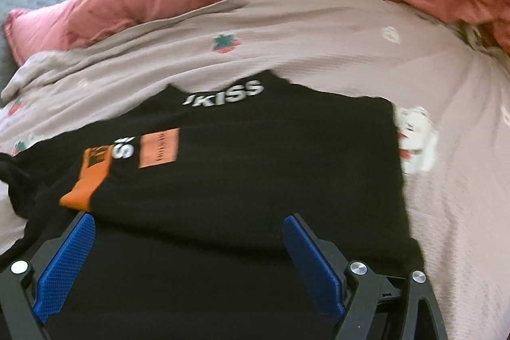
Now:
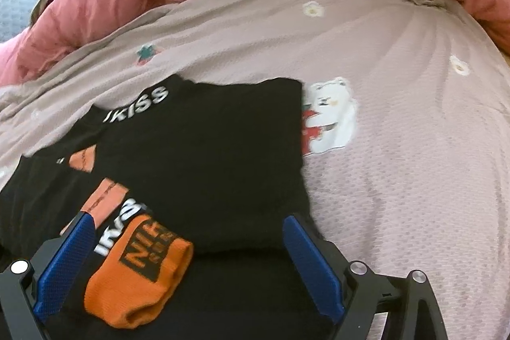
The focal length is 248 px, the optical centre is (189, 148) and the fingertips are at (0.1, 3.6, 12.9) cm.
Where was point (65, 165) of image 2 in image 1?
[135, 145]
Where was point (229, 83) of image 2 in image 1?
[325, 90]
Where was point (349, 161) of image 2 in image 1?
[432, 185]
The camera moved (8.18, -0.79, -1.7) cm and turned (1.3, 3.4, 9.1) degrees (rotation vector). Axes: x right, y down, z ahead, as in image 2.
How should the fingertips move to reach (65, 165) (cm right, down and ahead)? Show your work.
In image 1: (135, 145)
Lens distortion: too large to triangulate
Depth ~ 27.4 cm
Right of the camera ~ -15.0 cm
Down from the camera ~ 2.0 cm
Offset = (right, down, depth) - fingertips = (-15.0, 2.0, 27.4) - (0.1, 3.6, 12.9) = (-15.1, -1.6, 14.5) cm
Between the fingers? no
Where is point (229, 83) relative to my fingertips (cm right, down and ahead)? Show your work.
In image 1: (325, 90)
Lens distortion: too large to triangulate
Depth ~ 27.1 cm
Right of the camera ~ 4.6 cm
Down from the camera ~ -7.4 cm
Offset = (right, down, depth) - fingertips = (4.6, -7.4, 27.1) - (0.1, 3.6, 12.9) = (4.5, -11.0, 14.2) cm
Between the fingers? no
